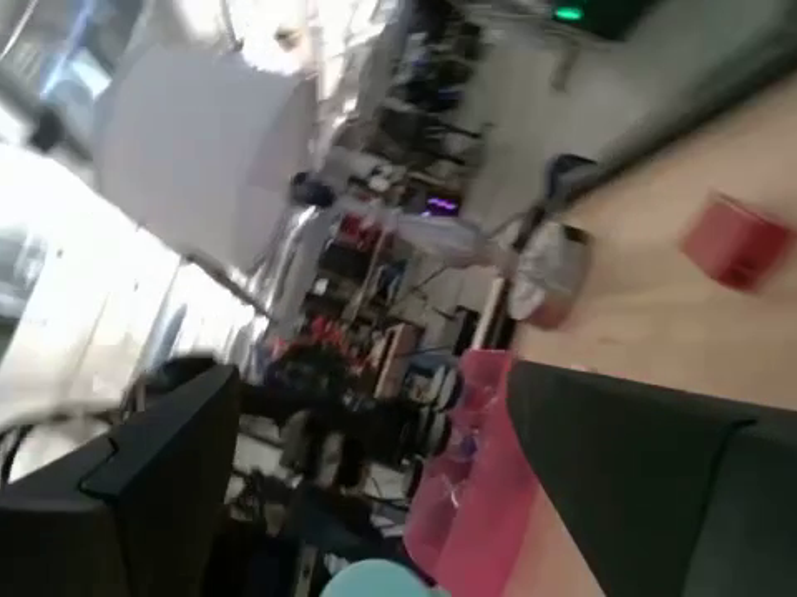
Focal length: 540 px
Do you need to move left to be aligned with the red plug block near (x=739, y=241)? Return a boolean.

false

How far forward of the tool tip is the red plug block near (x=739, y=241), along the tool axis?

22.1 cm

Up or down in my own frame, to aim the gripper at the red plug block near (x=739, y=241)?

down

